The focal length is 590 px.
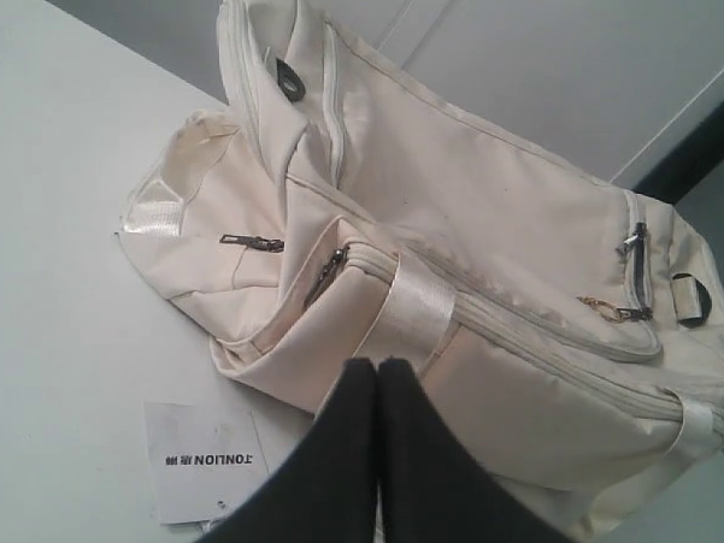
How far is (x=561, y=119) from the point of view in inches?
41.70

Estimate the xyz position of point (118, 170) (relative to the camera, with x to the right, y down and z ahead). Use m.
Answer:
(-0.196, -0.082, 0.479)

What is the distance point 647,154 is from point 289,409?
95.3 cm

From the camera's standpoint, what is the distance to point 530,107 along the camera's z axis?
1.052m

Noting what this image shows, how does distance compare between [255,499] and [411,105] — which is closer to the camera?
[255,499]

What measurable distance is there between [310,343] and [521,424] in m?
0.134

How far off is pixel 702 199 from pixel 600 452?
2.961ft

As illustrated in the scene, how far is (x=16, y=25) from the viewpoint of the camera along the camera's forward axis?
21.77 inches

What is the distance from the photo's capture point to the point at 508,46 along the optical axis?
0.995 m

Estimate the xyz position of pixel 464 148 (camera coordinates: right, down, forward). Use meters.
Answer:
(0.093, -0.111, 0.531)

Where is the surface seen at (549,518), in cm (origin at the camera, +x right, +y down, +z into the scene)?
(14.0, 18.3, 45.2)

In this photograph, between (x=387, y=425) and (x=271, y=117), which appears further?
(x=271, y=117)

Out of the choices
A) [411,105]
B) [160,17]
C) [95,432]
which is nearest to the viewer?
[95,432]

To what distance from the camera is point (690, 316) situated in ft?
1.681

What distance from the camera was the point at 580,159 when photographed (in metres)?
1.103

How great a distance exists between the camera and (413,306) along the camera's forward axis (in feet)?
0.947

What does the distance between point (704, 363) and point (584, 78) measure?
2.268 ft

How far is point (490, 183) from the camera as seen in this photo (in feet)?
1.751

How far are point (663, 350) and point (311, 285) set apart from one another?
1.048 ft

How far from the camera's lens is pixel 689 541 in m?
0.605

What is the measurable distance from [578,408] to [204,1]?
32.17 inches

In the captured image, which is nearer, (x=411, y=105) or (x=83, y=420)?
(x=83, y=420)

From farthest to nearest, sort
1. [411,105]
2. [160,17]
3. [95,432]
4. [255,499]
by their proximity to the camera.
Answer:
[160,17], [411,105], [95,432], [255,499]
